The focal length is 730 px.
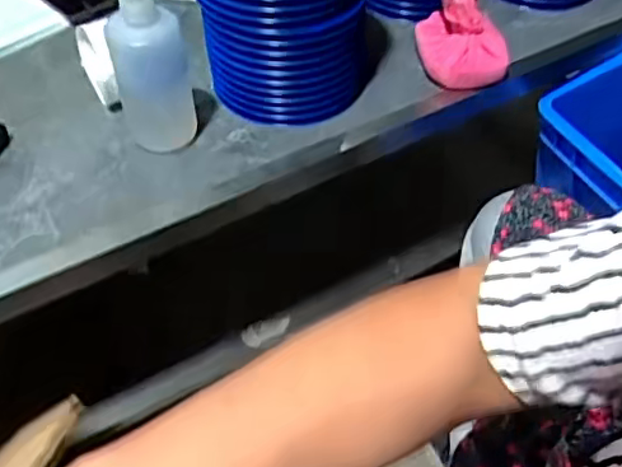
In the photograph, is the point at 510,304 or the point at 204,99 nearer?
the point at 510,304

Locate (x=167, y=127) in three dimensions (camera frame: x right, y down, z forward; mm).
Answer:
(-149, -110, 767)

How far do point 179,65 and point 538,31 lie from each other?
46.9 cm

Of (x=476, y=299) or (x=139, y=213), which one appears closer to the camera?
(x=476, y=299)

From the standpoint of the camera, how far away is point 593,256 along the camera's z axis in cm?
31.1

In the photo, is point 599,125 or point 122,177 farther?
point 599,125

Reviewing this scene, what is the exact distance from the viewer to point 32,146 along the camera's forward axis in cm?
78.5

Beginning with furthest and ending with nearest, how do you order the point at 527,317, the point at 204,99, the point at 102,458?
the point at 204,99 → the point at 527,317 → the point at 102,458

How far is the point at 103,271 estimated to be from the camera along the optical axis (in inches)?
27.80

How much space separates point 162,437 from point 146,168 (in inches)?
19.25

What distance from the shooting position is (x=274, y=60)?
0.786m

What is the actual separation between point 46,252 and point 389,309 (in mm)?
439

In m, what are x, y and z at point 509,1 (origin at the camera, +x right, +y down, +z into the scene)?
(0.260, -0.304, 0.942)

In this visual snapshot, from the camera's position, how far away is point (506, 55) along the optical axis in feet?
2.689

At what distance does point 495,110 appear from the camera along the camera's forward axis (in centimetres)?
86.2

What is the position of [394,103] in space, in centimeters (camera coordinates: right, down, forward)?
(9.5, -14.6, 81.5)

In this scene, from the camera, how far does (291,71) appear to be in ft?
2.670

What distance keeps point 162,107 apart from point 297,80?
0.536 feet

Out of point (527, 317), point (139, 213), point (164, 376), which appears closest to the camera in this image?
point (527, 317)

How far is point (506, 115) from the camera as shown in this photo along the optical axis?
2.907 feet

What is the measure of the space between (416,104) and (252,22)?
0.670 feet

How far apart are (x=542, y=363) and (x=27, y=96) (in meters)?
0.716

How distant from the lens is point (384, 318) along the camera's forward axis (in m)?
0.346
